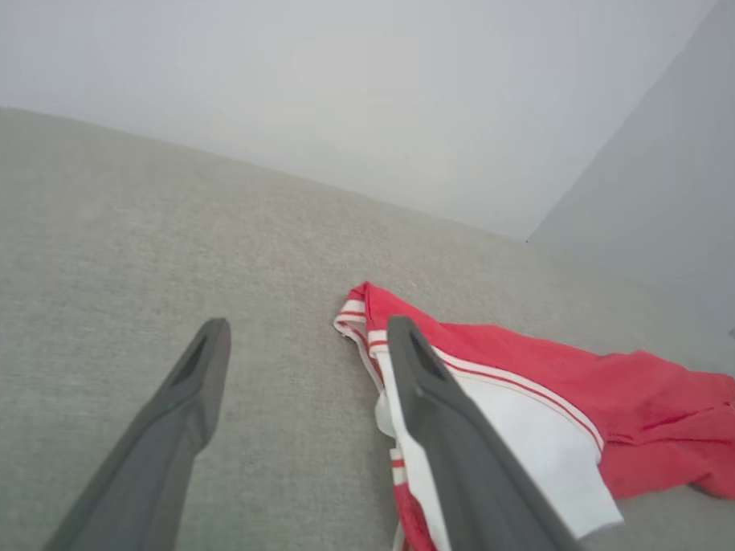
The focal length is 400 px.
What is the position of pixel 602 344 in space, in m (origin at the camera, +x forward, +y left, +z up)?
(0.395, -0.218, -0.064)

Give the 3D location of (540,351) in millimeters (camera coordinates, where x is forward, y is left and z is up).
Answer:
(313, -128, -56)

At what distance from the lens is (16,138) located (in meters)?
0.298

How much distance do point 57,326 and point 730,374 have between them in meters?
0.659

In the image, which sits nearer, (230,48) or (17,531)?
(17,531)

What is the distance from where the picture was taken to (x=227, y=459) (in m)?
0.181

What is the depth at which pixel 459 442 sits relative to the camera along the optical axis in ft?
0.235

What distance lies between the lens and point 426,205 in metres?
0.725

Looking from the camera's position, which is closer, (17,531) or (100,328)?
(17,531)

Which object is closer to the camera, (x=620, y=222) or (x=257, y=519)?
(x=257, y=519)

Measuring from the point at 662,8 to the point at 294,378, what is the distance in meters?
0.724

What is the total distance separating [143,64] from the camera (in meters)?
0.479

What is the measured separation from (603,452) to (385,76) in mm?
511

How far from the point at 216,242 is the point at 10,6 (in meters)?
0.461

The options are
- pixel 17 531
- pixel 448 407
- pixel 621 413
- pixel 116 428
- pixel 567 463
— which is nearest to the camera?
pixel 448 407

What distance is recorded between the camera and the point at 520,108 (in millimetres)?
638

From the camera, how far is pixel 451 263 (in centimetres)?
39.7

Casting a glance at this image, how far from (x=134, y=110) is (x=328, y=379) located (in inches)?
20.15

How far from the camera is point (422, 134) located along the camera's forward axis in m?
0.634

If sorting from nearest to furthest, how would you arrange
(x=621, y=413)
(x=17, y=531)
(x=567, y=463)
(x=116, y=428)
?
1. (x=17, y=531)
2. (x=116, y=428)
3. (x=567, y=463)
4. (x=621, y=413)

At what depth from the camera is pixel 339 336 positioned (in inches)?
10.36

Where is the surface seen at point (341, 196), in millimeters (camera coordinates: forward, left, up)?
(428, 27, 87)

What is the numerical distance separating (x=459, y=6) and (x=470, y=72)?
0.091 m
